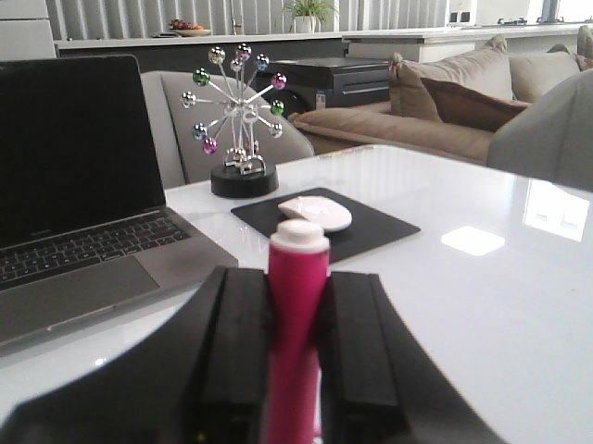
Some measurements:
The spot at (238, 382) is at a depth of 3 inches.
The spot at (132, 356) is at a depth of 3 inches.
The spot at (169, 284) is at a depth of 17 inches.
